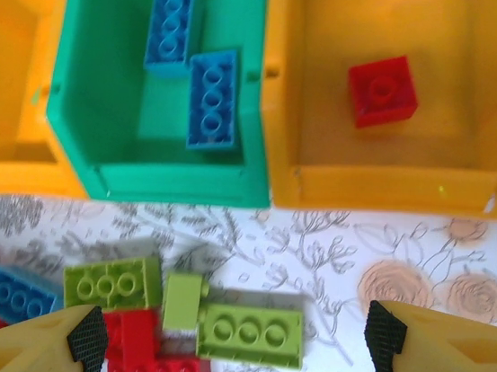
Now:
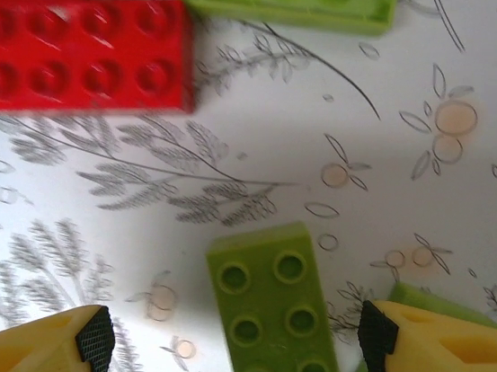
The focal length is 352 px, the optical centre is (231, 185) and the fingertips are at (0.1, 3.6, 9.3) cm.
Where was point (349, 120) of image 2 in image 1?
out of view
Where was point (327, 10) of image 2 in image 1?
[271, 350]
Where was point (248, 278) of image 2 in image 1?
out of view
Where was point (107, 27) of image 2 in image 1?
out of view
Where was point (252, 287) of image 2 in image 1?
out of view
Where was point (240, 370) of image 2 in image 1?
out of view
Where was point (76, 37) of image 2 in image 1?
out of view
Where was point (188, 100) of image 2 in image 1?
out of view
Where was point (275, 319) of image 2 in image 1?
out of view
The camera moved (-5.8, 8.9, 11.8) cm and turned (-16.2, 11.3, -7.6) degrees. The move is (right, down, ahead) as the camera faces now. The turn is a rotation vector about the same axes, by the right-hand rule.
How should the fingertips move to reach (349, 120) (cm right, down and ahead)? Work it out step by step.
Match in image 1: out of view, so can't triangulate
Depth ~ 11.5 cm
Right of the camera = (x - centre x) * depth / focal length = (349 - 231) * 11.5 / 352 = 3.9 cm
Down from the camera = (y - centre y) * depth / focal length = (120 - 185) * 11.5 / 352 = -2.1 cm
Offset = (right, down, depth) - fingertips = (3.9, -2.1, 11.5) - (0.1, 3.6, 9.3) = (3.8, -5.7, 2.2) cm
Would closing now pinch that exact spot? no
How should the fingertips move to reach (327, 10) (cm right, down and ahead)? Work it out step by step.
Match in image 1: (271, 350)
Lens distortion: small
Without the rotation = (271, 350) rotated by (16.2, -11.3, 7.6) degrees = (187, 239)
Disparity in y = 239 - 10 = 229 px
Pixels from centre = 239 - 185 = 54 px
Depth = (focal length * move down - pixels from centre * move ahead) / disparity = (352 * 8.9 - 54 * 11.8) / 229 = (3132.8 - 637.2) / 229 = 2495.6 / 229 = 10.9 cm
Right of the camera = (x - centre x) * depth / focal length = (327 - 231) * 10.9 / 352 = 3.0 cm
Down from the camera = (y - centre y) * depth / focal length = (10 - 185) * 10.9 / 352 = -5.4 cm
Offset = (right, down, depth) - fingertips = (3.0, -5.4, 10.9) - (0.1, 3.6, 9.3) = (2.9, -9.0, 1.6) cm
Would closing now pinch that exact spot? no
